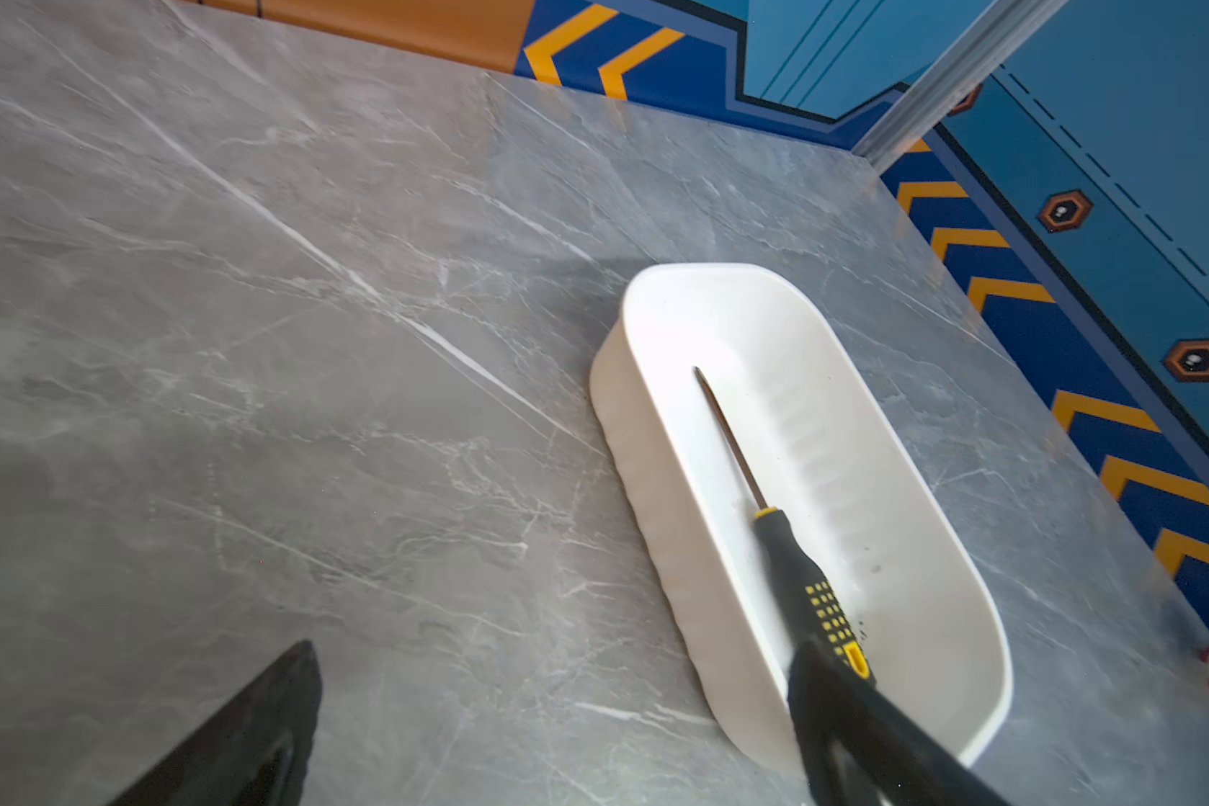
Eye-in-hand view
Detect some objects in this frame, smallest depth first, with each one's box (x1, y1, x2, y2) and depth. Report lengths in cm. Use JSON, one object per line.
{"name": "black screwdriver", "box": [694, 367, 876, 684], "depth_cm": 25.5}
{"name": "white plastic bin", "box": [591, 264, 1012, 775], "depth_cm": 31.7}

